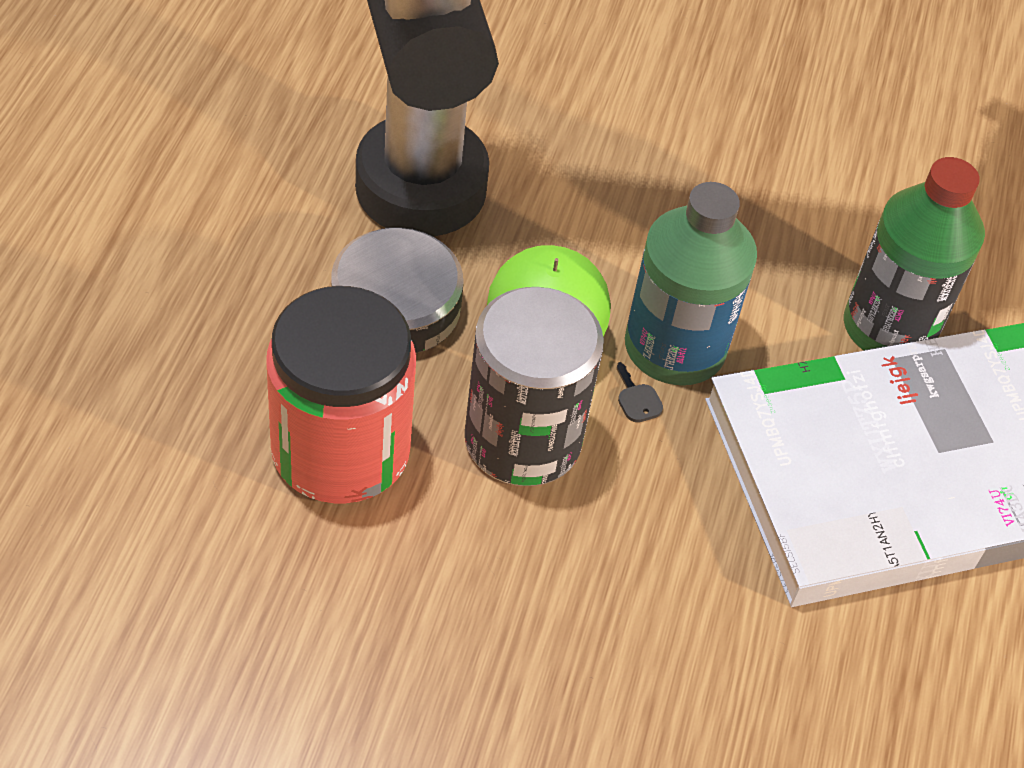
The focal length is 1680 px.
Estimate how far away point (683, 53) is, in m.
1.28
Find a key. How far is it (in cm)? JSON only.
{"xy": [638, 398], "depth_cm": 107.8}
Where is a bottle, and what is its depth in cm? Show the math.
Position in the image: (917, 259)
Edges: (872, 238), (967, 276)
Size in pixels = √((967 - 872)² + (276 - 238)²) = 102 px
Actual size ≈ 6.4 cm
Depth = focal length × actual size / size in pixels = 1680 × 6.4 / 102 = 105.4 cm
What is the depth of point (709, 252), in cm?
100.7
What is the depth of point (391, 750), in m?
0.93
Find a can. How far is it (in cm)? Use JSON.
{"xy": [531, 385], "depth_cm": 94.8}
